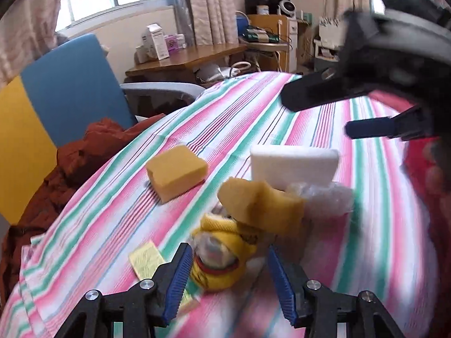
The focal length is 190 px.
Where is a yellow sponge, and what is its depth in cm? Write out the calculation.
Location: (175, 170)
Edges: (151, 183), (200, 158)
Size in the image = √((200 - 151)² + (183 - 158)²) = 55 px
Actual size ≈ 6.8 cm
Distance = focal length × actual size / size in the image = 190 × 6.8 / 55 = 23.5 cm
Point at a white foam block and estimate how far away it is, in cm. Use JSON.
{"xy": [281, 165], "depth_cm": 19.6}
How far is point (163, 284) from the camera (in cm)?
7.8
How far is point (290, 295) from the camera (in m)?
0.07
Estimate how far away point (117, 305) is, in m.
0.06
